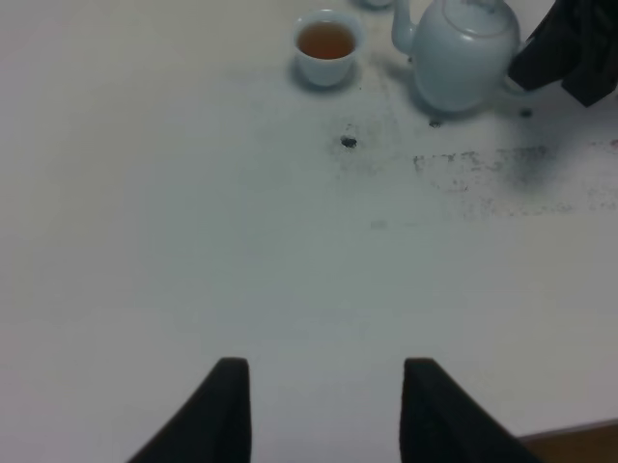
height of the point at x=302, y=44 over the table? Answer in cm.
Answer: About 2.7 cm.
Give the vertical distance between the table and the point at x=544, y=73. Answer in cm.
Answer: About 6.3 cm.
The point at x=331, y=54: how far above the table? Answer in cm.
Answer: About 1.8 cm.
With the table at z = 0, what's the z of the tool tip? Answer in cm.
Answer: About 19.4 cm.
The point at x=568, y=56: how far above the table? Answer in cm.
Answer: About 8.1 cm.
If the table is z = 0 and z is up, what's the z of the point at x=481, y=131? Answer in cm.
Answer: About 0.0 cm.
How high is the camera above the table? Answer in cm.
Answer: About 31.5 cm.
